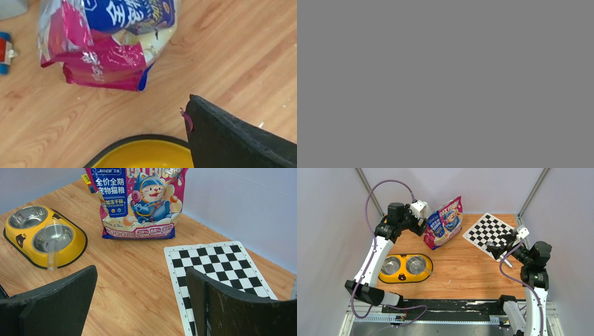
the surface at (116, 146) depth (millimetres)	455
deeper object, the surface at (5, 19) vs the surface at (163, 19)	surface at (5, 19)
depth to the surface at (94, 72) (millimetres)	380
